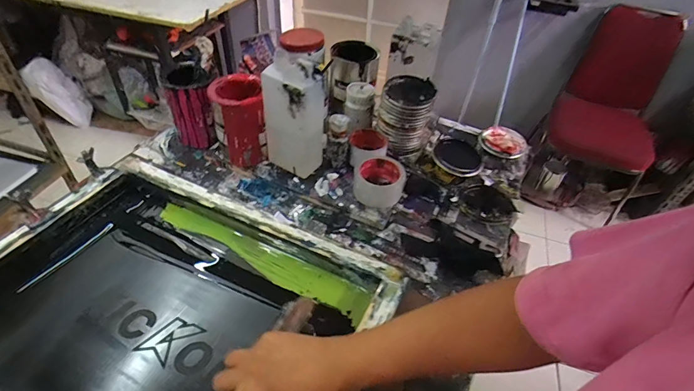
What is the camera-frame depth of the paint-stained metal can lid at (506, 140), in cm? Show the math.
Opposite edges: (479, 134), (527, 152)
Physical size parallel to the image plane ≈ 11.5 cm
Apparent size = √((527 − 479)² + (152 − 134)²) = 51 px
Focal length ≈ 370 px
Distance from the camera = focal length × physical size ÷ apparent size = 370 × 11.5 ÷ 51 = 83.4 cm
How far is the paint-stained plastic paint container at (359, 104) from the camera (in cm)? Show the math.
Opposite edges: (353, 82), (351, 133)
Physical size parallel to the image plane ≈ 11.1 cm
Apparent size = √((353 − 351)² + (133 − 82)²) = 51 px
Distance from the camera = focal length × physical size ÷ apparent size = 370 × 11.1 ÷ 51 = 80.5 cm
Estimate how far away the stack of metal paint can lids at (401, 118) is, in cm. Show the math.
Opposite edges: (415, 76), (391, 155)
Physical size parallel to the image plane ≈ 16.9 cm
Apparent size = √((415 − 391)² + (155 − 76)²) = 83 px
Distance from the camera = focal length × physical size ÷ apparent size = 370 × 16.9 ÷ 83 = 75.3 cm
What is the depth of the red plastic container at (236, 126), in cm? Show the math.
Opposite edges: (233, 73), (245, 168)
Physical size parallel to the image plane ≈ 18.7 cm
Apparent size = √((245 − 233)² + (168 − 73)²) = 96 px
Distance from the camera = focal length × physical size ÷ apparent size = 370 × 18.7 ÷ 96 = 72.1 cm
